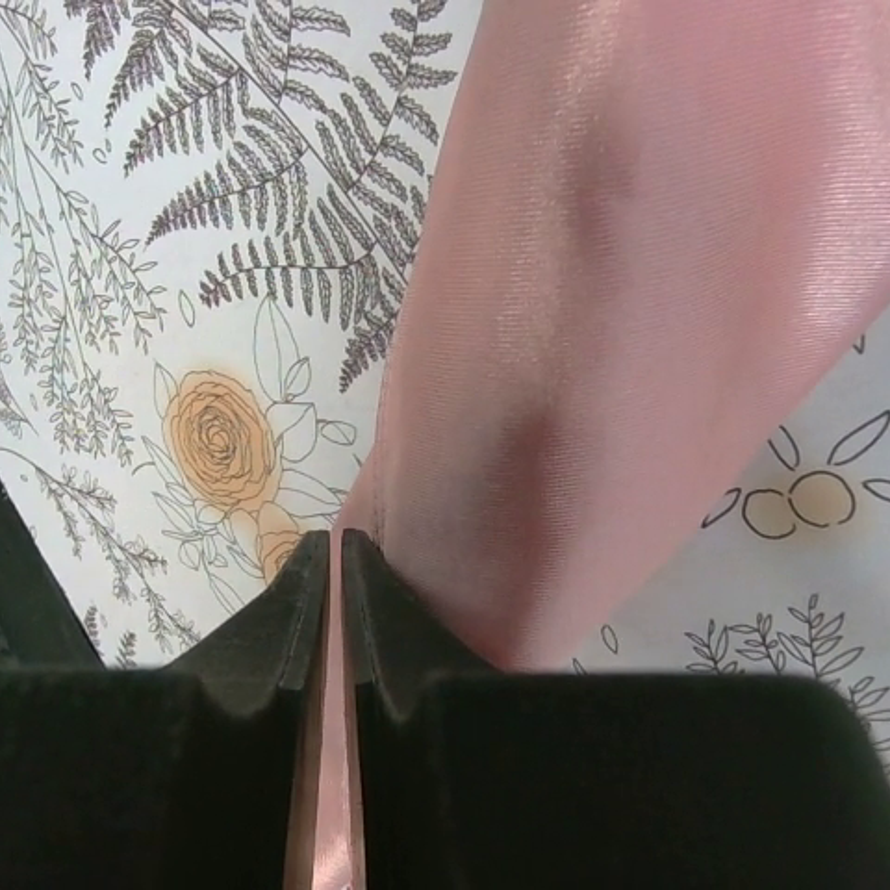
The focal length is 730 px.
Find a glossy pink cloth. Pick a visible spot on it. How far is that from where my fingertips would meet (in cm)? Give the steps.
Where the fingertips would meet: at (335, 547), depth ≈ 14.9 cm
Glossy pink cloth: at (685, 186), depth ≈ 9.1 cm
Forward = object depth - fingertip depth = 9.1 - 14.9 = -5.8 cm
Right of the fingertips ≈ 4.5 cm
Down from the fingertips ≈ -5.3 cm
Straight-line distance = √(forward² + right² + down²) = √((-5.8)² + 4.5² + (-5.3)²) = 9.1 cm
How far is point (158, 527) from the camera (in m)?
0.221
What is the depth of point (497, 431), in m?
0.108
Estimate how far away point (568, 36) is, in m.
0.088
